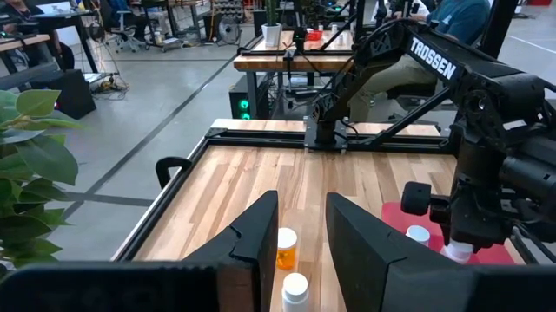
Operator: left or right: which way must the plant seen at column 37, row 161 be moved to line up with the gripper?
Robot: right
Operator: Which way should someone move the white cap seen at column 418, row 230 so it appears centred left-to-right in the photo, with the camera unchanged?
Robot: left
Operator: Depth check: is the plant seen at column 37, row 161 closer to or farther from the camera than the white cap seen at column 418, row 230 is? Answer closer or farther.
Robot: closer
